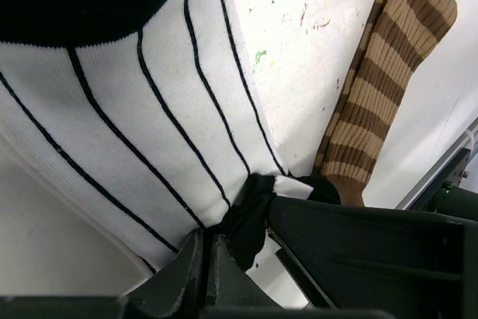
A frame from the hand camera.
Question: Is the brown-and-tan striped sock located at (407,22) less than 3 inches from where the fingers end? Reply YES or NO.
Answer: NO

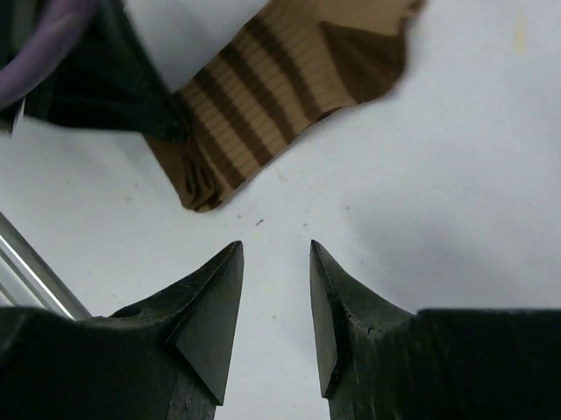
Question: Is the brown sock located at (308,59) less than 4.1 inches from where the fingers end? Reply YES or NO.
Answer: NO

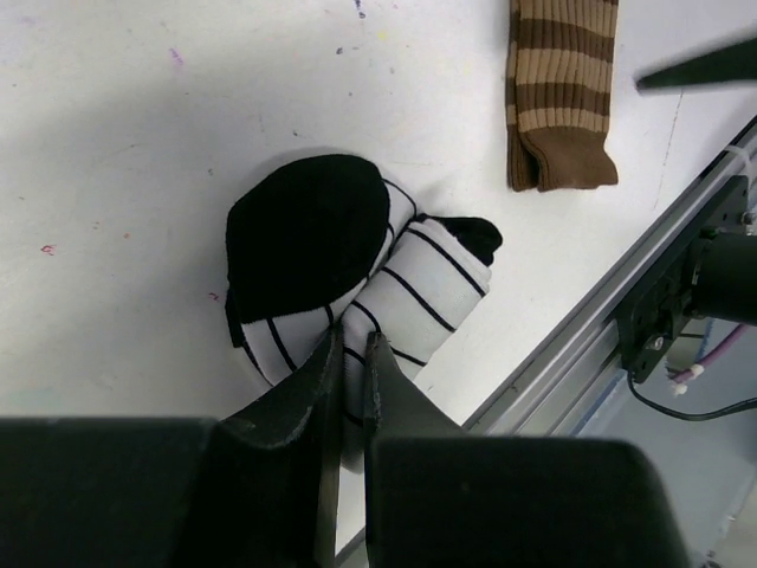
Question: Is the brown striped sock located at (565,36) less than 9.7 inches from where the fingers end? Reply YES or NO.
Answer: YES

